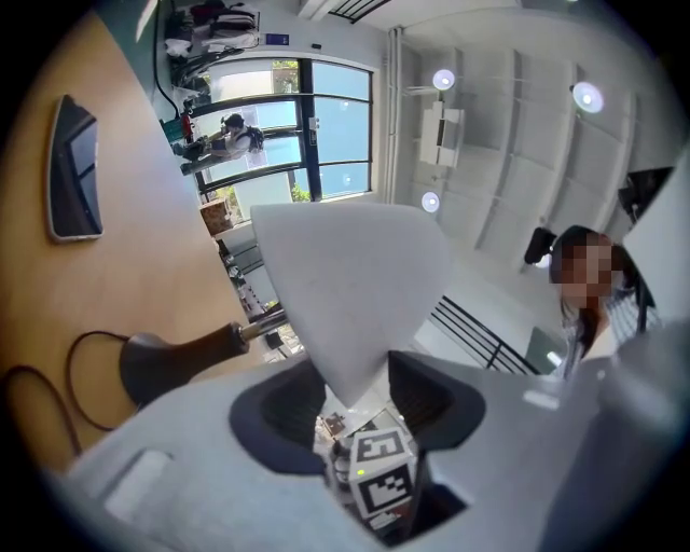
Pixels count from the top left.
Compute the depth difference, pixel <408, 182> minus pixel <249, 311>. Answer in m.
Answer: 0.70m
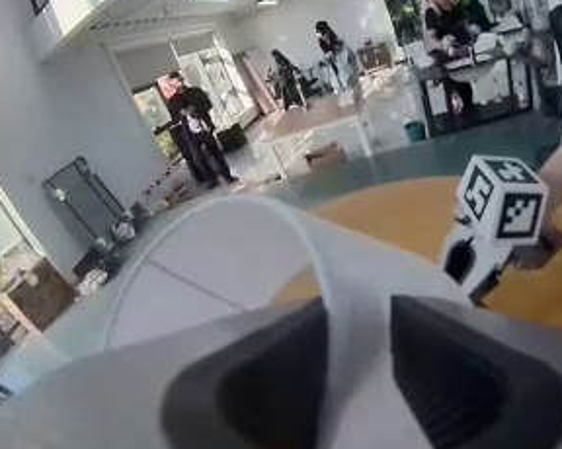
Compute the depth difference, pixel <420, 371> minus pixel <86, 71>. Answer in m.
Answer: -3.18m
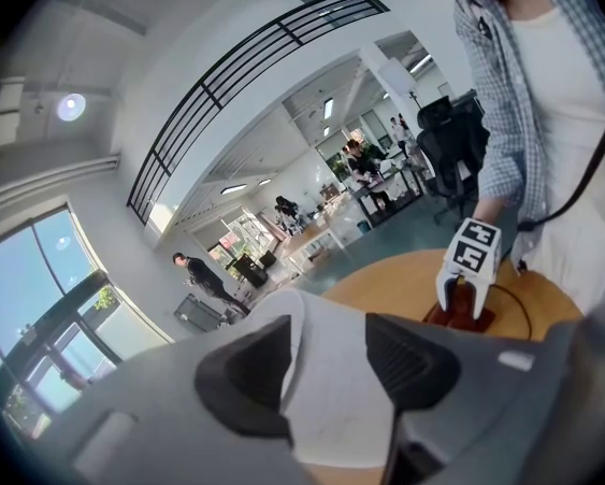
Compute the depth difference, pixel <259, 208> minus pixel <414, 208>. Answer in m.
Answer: 3.54m
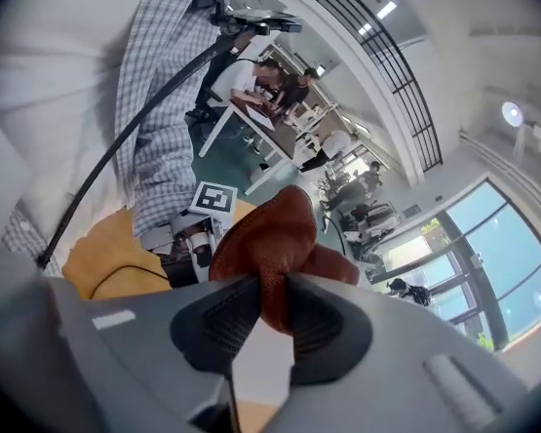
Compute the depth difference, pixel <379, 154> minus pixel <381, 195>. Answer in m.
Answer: 0.75m
